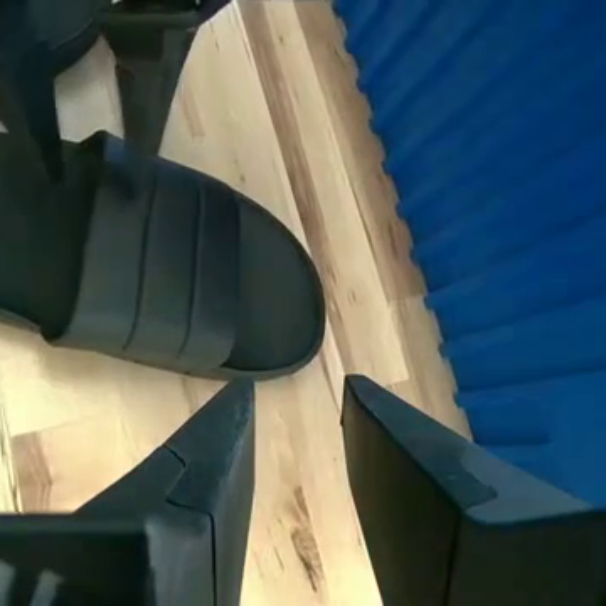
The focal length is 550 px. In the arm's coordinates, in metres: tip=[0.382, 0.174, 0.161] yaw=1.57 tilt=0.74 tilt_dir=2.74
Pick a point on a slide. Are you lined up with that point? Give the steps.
Slide: at (42, 253)
Going straight down, the gripper lands at: (155, 446)
Error right in the image ≈ -0.060 m
Error up in the image ≈ 0.078 m
Image right, in the arm's axes = (cos(yaw), sin(yaw)) = (cos(1.57), sin(1.57)) = (0.001, 1.000)
Image up, in the arm's axes = (-sin(yaw), cos(yaw)) = (-1.000, 0.001)
Move = error right · image right + error up · image up = -0.060 · (0.001, 1.000) + 0.078 · (-1.000, 0.001) = (-0.078, -0.060) m
New position = tip + move = (0.382, 0.174) + (-0.078, -0.060) = (0.304, 0.114) m
Length of the move = √((-0.078)² + (-0.060)²) = 0.098 m
Lined up (within 0.02 m)? 0.098 ≥ 0.02, so no
